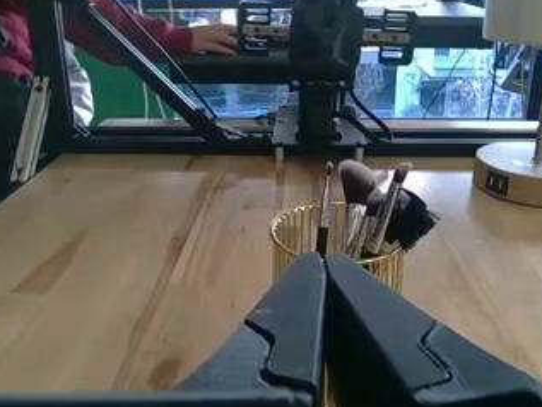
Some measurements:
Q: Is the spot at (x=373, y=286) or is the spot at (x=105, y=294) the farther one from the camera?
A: The spot at (x=105, y=294)
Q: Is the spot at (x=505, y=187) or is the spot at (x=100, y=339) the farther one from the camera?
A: The spot at (x=505, y=187)
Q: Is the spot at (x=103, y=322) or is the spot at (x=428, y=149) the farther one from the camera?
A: The spot at (x=428, y=149)
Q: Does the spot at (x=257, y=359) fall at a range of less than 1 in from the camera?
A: No
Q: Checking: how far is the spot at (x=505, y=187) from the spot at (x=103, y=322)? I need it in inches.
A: Approximately 17.4 in
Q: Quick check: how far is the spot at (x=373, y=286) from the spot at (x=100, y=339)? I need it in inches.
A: Approximately 13.5 in
